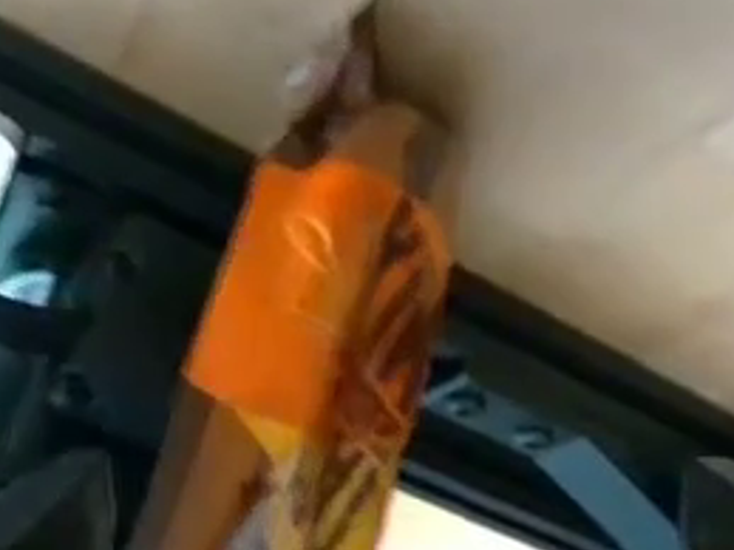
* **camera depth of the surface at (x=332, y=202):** 13.9 cm
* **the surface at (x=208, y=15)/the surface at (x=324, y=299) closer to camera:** the surface at (x=324, y=299)
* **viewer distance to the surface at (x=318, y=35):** 16.8 cm
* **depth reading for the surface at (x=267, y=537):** 12.9 cm
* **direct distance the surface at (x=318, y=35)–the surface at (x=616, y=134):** 5.9 cm
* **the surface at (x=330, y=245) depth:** 13.8 cm
